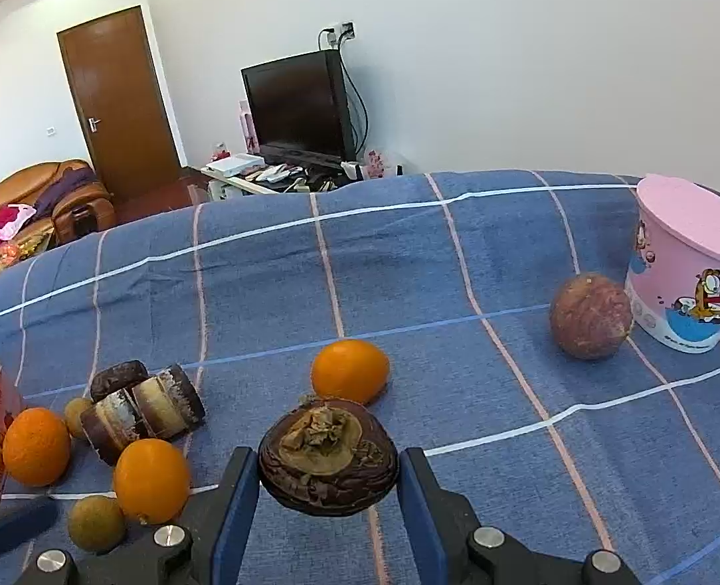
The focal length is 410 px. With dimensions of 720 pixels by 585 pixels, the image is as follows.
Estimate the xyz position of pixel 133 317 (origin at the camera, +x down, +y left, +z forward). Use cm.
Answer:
(1.4, 16.3, 26.2)

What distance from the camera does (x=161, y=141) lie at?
3672 mm

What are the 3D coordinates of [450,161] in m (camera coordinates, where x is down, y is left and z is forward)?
(-0.436, -0.299, 1.283)

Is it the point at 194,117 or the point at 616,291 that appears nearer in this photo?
the point at 616,291

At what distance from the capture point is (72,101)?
2.909 m

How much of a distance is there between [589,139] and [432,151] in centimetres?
57.2

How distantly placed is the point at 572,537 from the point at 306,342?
0.181 metres

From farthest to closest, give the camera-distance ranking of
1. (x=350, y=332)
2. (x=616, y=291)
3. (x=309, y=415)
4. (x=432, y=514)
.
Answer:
1. (x=350, y=332)
2. (x=616, y=291)
3. (x=309, y=415)
4. (x=432, y=514)

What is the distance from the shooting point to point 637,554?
111 mm

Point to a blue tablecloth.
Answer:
(552, 515)

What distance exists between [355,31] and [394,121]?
15.83 inches

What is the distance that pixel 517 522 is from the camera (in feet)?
0.441

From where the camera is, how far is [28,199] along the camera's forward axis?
2.582 metres

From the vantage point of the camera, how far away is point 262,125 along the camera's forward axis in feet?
6.174

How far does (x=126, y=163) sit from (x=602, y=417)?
436.9 centimetres

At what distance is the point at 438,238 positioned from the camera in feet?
0.901

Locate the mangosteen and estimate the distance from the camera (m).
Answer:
[329,465], 0.100 m

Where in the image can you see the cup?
[693, 267]

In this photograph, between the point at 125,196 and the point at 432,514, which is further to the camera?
the point at 125,196

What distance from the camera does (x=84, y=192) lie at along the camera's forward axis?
258.4 centimetres
